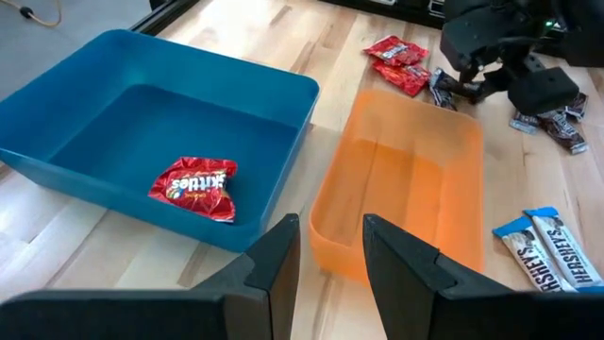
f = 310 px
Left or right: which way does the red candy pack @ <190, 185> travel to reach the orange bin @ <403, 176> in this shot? Right
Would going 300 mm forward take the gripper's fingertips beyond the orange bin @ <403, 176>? Yes
